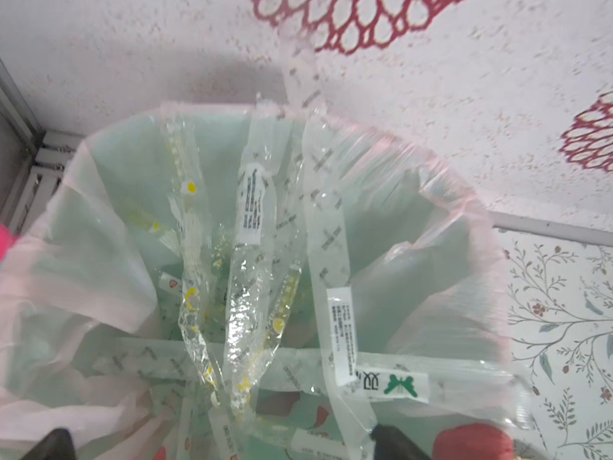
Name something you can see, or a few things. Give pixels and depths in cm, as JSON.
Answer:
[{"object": "pink bin liner", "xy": [36, 278], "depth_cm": 12.2}]

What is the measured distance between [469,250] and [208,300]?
5.18 inches

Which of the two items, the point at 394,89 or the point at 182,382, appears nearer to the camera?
the point at 182,382

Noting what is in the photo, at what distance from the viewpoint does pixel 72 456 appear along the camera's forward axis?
0.07 meters

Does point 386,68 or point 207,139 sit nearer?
point 207,139

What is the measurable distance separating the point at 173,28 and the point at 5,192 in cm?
31.1

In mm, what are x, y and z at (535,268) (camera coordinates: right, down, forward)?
(284, 49, 507)

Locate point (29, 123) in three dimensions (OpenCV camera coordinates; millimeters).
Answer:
(-378, -139, 405)

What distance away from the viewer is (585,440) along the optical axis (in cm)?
43.2

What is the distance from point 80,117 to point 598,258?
0.70 metres

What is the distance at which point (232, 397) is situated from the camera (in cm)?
17.3

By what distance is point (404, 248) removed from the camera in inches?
7.87

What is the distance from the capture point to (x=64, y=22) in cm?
30.6

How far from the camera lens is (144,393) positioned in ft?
0.60

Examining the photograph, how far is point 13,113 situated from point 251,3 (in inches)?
13.13

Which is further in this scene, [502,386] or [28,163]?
[28,163]

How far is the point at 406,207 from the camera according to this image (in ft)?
0.66

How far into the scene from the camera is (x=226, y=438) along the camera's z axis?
0.574 ft
